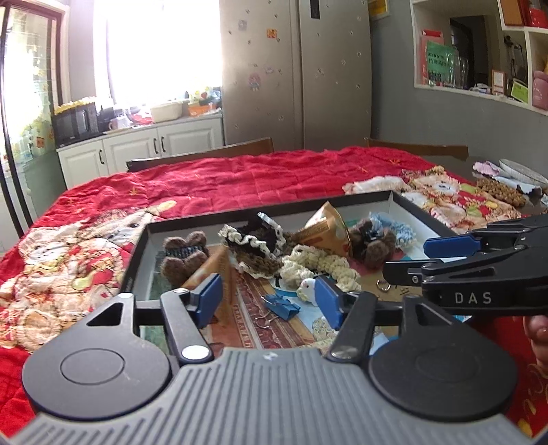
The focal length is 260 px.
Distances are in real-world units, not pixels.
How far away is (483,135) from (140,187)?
47.52 inches

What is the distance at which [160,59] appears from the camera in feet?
5.639

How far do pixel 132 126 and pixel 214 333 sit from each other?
1.833 metres

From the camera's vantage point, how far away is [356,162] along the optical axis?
1.870ft

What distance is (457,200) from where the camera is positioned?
37.3cm

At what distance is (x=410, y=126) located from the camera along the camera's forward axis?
120.3cm

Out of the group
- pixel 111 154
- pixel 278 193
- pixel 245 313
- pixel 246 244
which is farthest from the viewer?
pixel 111 154

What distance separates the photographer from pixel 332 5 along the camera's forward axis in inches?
42.74

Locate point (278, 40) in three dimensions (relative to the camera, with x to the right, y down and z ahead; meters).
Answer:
(0.037, -0.971, 1.152)

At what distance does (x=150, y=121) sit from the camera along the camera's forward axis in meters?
1.620

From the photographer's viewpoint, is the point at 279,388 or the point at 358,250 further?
the point at 358,250

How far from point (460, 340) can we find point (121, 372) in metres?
0.094

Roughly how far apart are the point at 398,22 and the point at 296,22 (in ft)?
2.005

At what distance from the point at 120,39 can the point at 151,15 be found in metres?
0.354

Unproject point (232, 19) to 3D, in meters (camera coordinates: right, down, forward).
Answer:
(-0.210, -1.062, 1.050)

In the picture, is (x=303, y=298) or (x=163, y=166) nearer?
(x=303, y=298)

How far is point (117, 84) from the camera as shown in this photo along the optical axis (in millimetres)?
1726

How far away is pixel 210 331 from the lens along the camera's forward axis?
0.178 metres

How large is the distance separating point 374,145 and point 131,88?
207.2 centimetres

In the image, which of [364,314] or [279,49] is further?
[279,49]

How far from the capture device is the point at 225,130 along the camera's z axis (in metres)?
1.347

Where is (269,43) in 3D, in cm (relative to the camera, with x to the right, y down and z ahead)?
(-1.4, -94.5, 115.7)

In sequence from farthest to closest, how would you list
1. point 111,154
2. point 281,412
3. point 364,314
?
point 111,154 → point 364,314 → point 281,412
